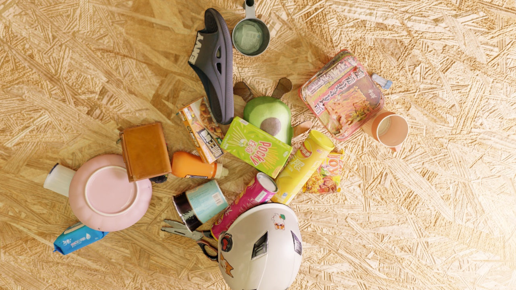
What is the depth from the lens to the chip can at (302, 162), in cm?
95.0
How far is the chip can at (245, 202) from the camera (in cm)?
96.7
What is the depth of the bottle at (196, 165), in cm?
95.1
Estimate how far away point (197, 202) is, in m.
0.904
